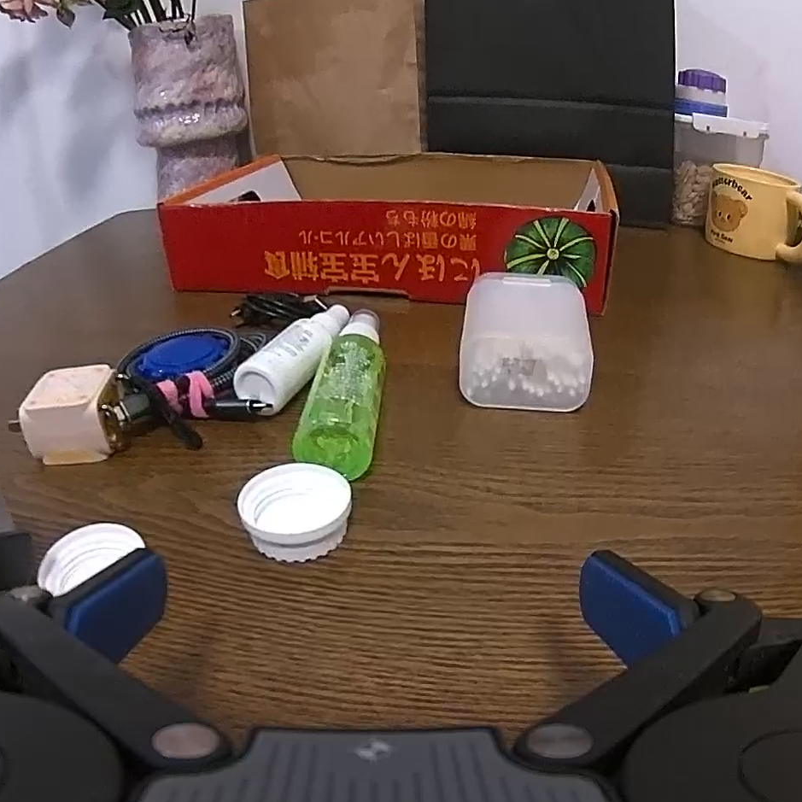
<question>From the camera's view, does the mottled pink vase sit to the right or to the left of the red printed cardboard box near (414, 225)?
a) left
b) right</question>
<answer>a)</answer>
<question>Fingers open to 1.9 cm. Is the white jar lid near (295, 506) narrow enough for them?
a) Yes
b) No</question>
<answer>b)</answer>
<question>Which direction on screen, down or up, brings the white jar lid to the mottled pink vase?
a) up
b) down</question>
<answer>a)</answer>
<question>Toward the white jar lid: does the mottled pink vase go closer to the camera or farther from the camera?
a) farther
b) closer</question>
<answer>b)</answer>
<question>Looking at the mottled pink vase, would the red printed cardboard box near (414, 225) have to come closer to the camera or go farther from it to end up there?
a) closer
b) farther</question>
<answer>b)</answer>
